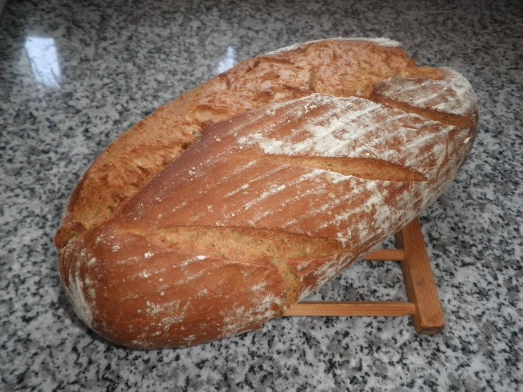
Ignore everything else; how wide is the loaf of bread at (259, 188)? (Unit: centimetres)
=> Around 15.9 cm across.
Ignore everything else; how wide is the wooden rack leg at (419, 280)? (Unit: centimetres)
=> Around 2.3 cm across.
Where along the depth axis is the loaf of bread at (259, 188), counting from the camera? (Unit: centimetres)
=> 43.0 cm.
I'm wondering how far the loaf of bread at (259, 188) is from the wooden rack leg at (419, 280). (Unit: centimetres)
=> Somewhere around 16.0 cm.
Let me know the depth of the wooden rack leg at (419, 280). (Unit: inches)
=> I'd say 19.8 in.
